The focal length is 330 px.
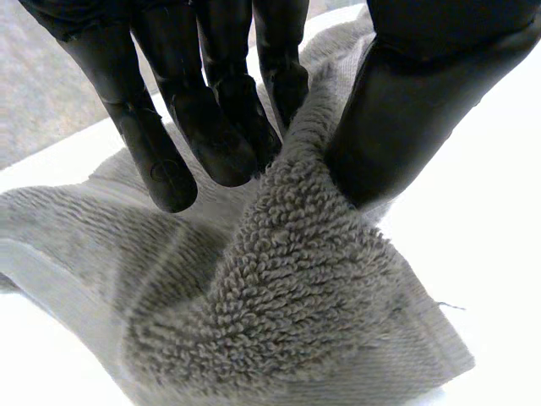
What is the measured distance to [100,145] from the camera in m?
0.547

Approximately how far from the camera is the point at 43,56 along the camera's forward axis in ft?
1.884

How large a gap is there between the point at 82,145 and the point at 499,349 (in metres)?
0.625

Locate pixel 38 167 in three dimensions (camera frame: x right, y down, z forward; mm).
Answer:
(-381, -62, 538)

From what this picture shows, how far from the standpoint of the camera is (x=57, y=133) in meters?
0.614

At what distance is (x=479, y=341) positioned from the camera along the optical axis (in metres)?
0.199

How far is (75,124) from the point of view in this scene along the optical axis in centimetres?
63.0

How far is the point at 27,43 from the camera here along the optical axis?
1.828 feet

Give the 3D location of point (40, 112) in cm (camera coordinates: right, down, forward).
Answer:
(-41.4, -16.9, 59.1)

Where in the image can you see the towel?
(288,288)

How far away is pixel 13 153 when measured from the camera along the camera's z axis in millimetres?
580

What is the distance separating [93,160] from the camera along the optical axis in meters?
0.509

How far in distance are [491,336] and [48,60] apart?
0.731m
